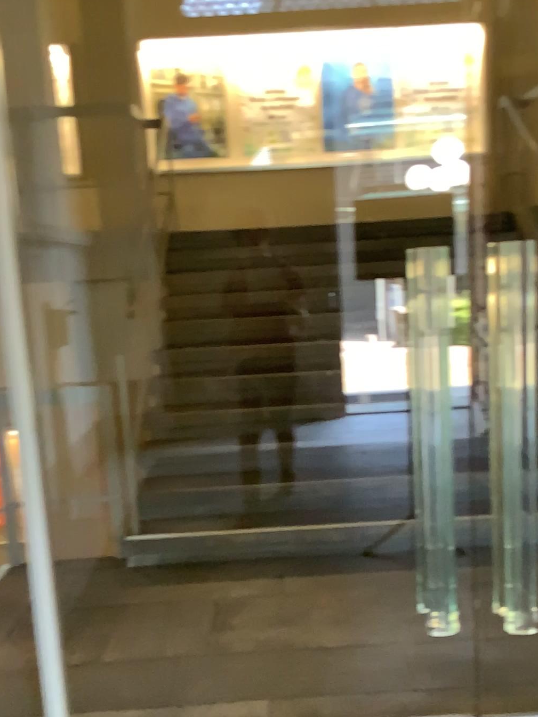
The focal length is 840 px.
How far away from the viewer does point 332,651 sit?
325 cm

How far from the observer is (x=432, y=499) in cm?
247

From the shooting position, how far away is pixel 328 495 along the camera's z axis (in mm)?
4603

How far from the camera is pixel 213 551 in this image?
168 inches

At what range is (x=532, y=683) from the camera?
286 centimetres

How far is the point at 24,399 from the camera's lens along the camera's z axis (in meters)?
2.37

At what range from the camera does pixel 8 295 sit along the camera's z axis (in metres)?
2.35

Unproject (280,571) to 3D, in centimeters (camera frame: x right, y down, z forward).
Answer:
(6, 106, 414)

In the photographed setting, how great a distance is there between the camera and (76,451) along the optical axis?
14.6 ft

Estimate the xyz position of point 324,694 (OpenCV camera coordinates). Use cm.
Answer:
(19, 117, 286)

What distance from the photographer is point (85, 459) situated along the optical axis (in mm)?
4452

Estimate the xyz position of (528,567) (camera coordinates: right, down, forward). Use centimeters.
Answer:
(125, 100, 395)
